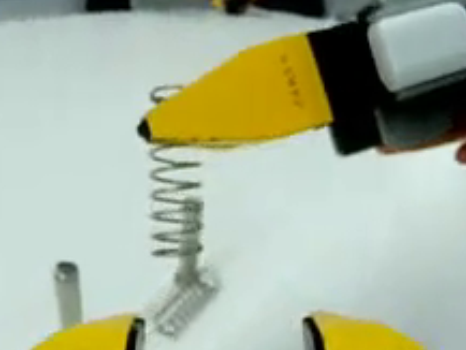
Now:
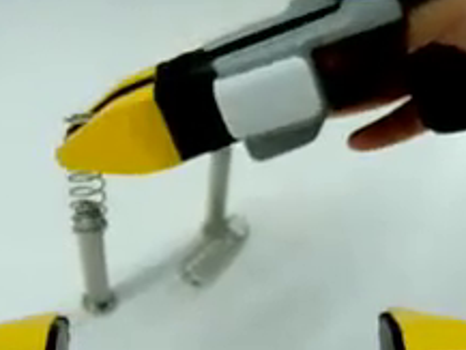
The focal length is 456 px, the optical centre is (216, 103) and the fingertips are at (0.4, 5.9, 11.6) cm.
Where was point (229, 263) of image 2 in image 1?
[202, 313]
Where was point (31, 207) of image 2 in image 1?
[11, 254]
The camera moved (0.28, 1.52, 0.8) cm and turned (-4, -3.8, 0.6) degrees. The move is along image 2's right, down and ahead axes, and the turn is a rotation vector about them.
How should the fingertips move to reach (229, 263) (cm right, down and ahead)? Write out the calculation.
In image 1: (202, 313)
Lens distortion: too large to triangulate
Depth ≈ 23.9 cm
Right of the camera ≈ 0.7 cm
Down from the camera ≈ 8.8 cm
From the fingertips = (right, down, depth) − fingertips = (0.7, 8.8, 23.9) − (0.4, 5.9, 11.6) = (0.3, 2.9, 12.3) cm
Is that point where the fingertips would close? no
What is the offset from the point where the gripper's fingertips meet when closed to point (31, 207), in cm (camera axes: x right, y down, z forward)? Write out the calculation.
In image 1: (11, 254)
Lens distortion: too large to triangulate
Depth ≈ 27.0 cm
Right of the camera ≈ -11.9 cm
Down from the camera ≈ 6.7 cm
From the fingertips = (right, down, depth) − fingertips = (-11.9, 6.7, 27.0) − (0.4, 5.9, 11.6) = (-12.3, 0.8, 15.4) cm
Is that point where the fingertips would close? no
